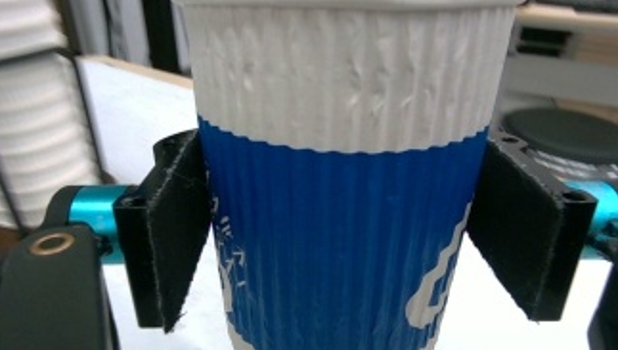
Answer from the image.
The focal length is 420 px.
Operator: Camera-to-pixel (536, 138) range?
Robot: The z-distance from the camera to pixel (536, 138) is 38.2 in.
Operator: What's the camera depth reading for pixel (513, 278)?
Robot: Seen from the camera, pixel (513, 278) lies at a depth of 3.3 in.
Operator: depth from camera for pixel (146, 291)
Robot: In this image, the depth of pixel (146, 291) is roughly 2.9 in.
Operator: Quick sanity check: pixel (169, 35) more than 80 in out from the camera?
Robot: no
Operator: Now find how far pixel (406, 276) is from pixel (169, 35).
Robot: A straight line from pixel (169, 35) to pixel (406, 276) would be 60.6 in long.
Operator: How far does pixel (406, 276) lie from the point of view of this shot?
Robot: The scene depth at pixel (406, 276) is 3.1 in.
